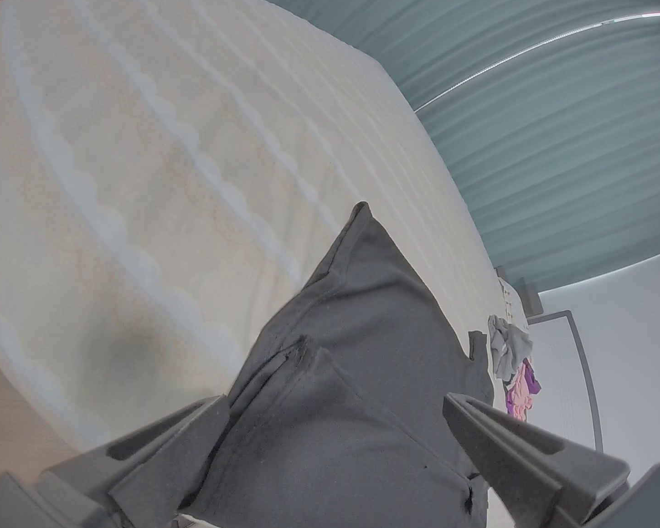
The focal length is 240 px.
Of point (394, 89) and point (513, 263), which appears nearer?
point (394, 89)

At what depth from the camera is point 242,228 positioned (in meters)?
0.159

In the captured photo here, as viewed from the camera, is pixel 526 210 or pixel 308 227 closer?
pixel 308 227

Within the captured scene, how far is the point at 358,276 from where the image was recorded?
22.3 centimetres

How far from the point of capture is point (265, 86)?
23.0 cm

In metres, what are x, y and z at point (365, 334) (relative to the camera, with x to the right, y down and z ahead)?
(0.032, 0.063, 0.205)

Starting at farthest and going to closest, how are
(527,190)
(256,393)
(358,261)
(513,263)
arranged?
(513,263), (527,190), (358,261), (256,393)

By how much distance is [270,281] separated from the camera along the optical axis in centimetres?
16.2

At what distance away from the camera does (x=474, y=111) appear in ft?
3.879

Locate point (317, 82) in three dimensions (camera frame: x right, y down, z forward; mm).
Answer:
(-22, -295, 335)

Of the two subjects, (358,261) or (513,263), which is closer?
(358,261)

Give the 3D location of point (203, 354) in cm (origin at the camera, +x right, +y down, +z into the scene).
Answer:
(-6.9, 4.8, 11.4)

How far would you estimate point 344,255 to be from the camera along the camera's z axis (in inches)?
8.79

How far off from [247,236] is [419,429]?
261 mm

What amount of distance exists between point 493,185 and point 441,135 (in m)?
0.480

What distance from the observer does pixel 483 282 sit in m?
0.821

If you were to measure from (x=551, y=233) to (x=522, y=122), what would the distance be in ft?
2.674

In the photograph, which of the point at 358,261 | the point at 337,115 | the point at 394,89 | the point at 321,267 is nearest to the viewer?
the point at 321,267

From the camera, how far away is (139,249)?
10.6 centimetres

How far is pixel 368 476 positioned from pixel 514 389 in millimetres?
882

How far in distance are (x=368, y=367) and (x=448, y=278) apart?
0.345 meters

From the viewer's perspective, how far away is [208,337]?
0.391 ft

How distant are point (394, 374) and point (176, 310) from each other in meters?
0.200
